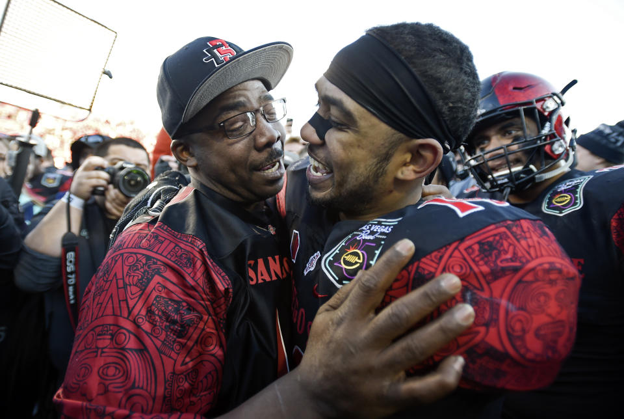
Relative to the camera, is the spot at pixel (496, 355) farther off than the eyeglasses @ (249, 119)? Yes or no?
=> No.
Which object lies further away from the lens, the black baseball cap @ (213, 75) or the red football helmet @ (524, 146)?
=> The red football helmet is farther.
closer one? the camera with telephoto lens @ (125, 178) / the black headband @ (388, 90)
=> The black headband is closer.
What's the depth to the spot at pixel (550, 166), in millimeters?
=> 907 mm.
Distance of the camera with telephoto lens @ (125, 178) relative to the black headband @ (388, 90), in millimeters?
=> It's about 665 mm.
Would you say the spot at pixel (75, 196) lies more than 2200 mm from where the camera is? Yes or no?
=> No.
